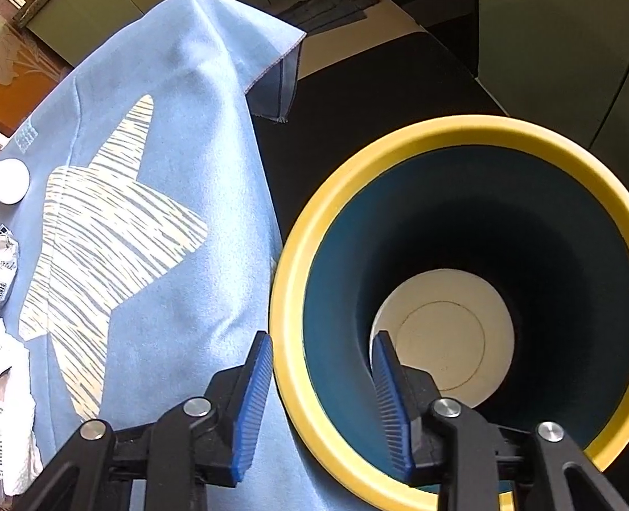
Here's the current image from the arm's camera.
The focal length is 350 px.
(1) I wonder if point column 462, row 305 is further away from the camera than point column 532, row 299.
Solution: Yes.
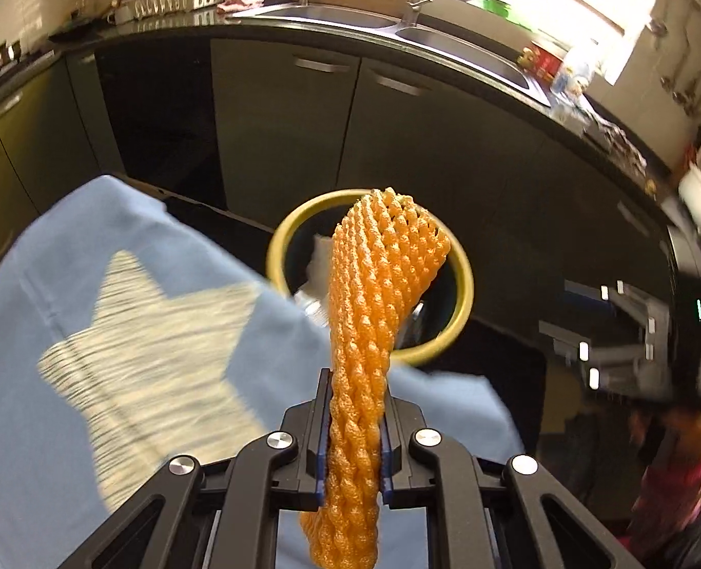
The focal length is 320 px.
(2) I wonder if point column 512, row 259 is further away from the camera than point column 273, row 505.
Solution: Yes.
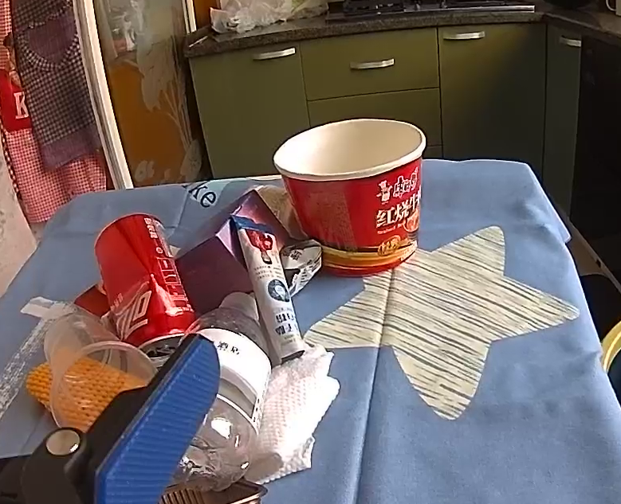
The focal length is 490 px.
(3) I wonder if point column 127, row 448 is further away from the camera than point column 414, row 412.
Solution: No.
